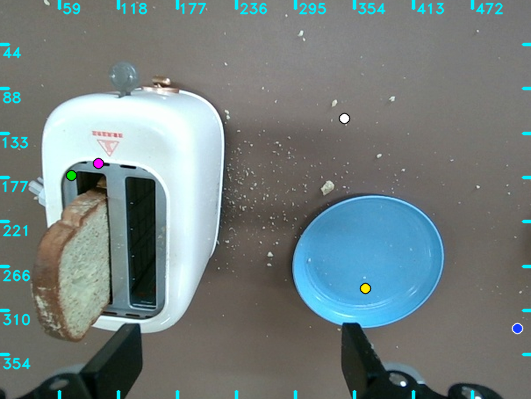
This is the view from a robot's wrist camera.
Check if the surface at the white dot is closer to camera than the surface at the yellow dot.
yes
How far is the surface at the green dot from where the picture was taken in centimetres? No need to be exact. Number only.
28
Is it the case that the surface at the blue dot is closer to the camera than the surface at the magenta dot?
no
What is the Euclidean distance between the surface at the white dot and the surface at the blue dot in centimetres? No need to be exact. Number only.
42
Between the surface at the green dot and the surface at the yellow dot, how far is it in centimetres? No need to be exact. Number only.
39
